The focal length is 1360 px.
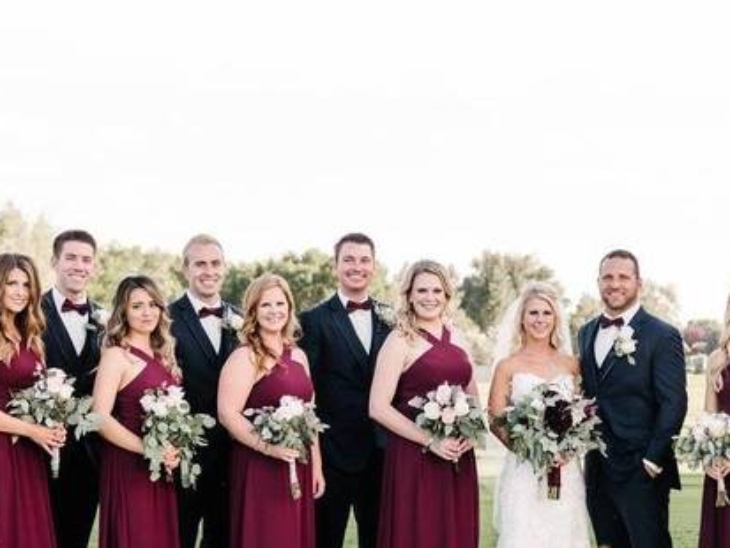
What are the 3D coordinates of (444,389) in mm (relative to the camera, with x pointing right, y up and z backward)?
(517, -756, -8883)

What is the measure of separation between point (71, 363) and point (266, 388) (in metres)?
1.42

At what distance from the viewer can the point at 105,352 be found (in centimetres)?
904

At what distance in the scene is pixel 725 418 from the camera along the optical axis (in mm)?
8266

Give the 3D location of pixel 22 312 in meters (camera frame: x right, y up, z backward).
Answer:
(-2.16, -0.25, -9.06)

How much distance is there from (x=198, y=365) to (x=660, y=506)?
11.0 ft

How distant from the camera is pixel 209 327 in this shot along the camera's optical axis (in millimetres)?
9830

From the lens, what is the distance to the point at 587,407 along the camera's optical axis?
8714mm

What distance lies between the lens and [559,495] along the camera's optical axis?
29.6 feet

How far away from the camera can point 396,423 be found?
354 inches

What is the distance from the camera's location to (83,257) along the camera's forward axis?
960cm

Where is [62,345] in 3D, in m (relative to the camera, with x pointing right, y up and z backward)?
(-2.01, -0.49, -9.53)

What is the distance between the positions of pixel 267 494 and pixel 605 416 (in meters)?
2.27

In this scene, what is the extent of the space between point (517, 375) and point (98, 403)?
2.70 m

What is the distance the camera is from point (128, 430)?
8.91 metres

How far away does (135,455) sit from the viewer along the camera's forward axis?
29.4 feet

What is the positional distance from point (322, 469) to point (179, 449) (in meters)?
1.22

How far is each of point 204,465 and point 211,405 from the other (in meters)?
0.42
